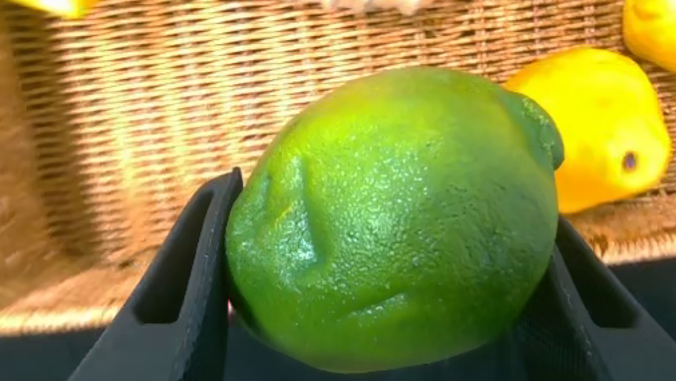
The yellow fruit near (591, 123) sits 15.8 cm from the camera.
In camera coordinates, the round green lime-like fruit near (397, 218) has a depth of 7.5 cm.
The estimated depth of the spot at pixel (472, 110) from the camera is 8.3 cm.
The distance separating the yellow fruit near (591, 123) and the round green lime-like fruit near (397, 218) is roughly 12.0 cm.
